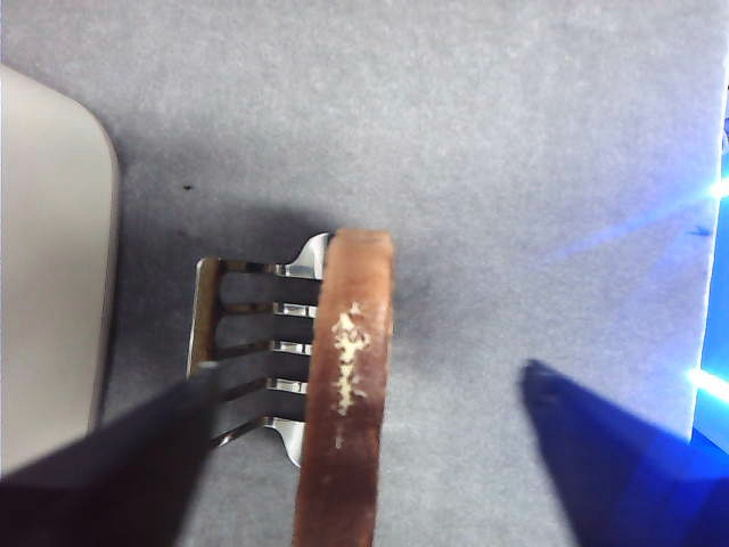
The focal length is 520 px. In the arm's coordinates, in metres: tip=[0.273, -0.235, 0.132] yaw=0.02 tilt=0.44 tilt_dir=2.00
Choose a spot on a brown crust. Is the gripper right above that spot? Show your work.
Brown crust: pixel (346, 376)
Where the gripper would land: (372, 378)
Offset right in the image ≈ -0.002 m
Offset up in the image ≈ 0.004 m
Image right, in the arm's axes = (cos(yaw), sin(yaw)) = (cos(0.02), sin(0.02)) = (1.000, 0.020)
Image up, in the arm's axes = (-sin(yaw), cos(yaw)) = (-0.020, 1.000)
Move = offset right · image right + offset up · image up = -0.002 · (1.000, 0.020) + 0.004 · (-0.020, 1.000) = (-0.002, 0.004) m
New position = tip + move = (0.273, -0.235) + (-0.002, 0.004) = (0.271, -0.231) m
Length of the move = √((-0.002)² + 0.004²) = 0.004 m
Lined up (within 0.02 m)? 0.004 < 0.02, so yes
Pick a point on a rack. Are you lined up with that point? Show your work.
Rack: pixel (260, 345)
Where the gripper would land: (372, 378)
Offset right in the image ≈ -0.082 m
Offset up in the image ≈ -0.003 m
Image right, in the arm's axes = (cos(yaw), sin(yaw)) = (cos(0.02), sin(0.02)) = (1.000, 0.020)
Image up, in the arm's axes = (-sin(yaw), cos(yaw)) = (-0.020, 1.000)
Move = offset right · image right + offset up · image up = -0.082 · (1.000, 0.020) + (-0.003) · (-0.020, 1.000) = (-0.082, -0.005) m
New position = tip + move = (0.273, -0.235) + (-0.082, -0.005) = (0.191, -0.240) m
Length of the move = √((-0.082)² + (-0.005)²) = 0.082 m
Lined up (within 0.02 m)? 0.082 ≥ 0.02, so no
